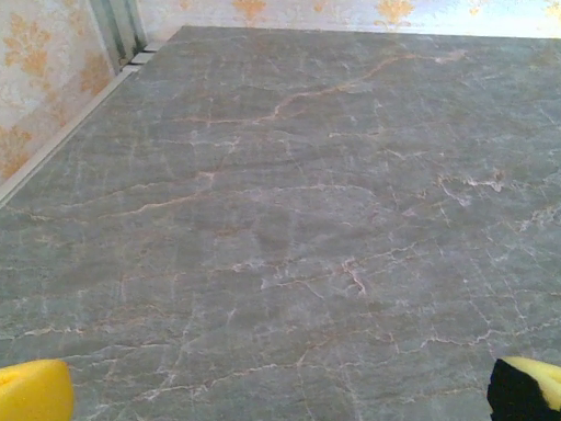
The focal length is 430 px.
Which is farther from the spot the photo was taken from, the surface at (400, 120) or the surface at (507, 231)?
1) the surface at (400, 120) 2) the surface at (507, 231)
1
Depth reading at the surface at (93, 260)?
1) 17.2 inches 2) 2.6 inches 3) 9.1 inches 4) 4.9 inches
3
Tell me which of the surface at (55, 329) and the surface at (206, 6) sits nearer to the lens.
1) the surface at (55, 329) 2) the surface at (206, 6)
1
